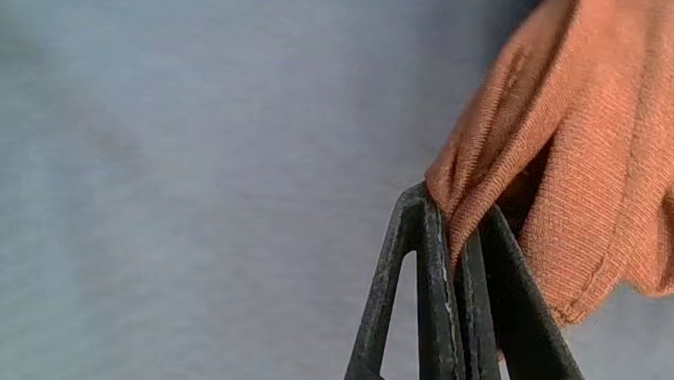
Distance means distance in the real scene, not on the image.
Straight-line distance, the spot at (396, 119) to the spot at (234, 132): 2 inches.
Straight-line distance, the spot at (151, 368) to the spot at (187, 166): 3 inches.
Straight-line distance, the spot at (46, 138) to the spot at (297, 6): 4 inches.
